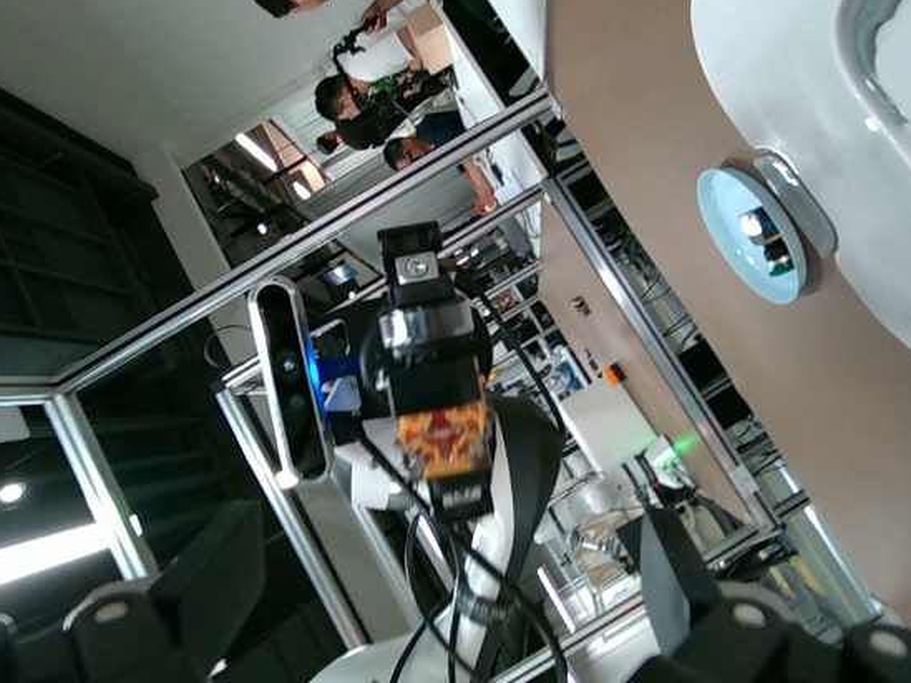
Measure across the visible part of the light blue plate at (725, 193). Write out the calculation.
Actual span ≈ 17.6 cm
Opposite edges: (714, 169), (794, 297)
Span in pixels = √((794 − 714)² + (297 − 169)²) = 151 px
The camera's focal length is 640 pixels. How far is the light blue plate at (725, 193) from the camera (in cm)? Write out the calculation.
Depth = focal length × actual span ÷ span in pixels = 640 × 17.6 ÷ 151 = 74.6 cm
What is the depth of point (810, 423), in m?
0.983
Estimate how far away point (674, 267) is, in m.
1.181
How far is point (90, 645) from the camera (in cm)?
9.8
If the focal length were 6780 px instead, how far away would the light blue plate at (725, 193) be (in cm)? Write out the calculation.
Depth = focal length × actual span ÷ span in pixels = 6780 × 17.6 ÷ 151 = 790.3 cm
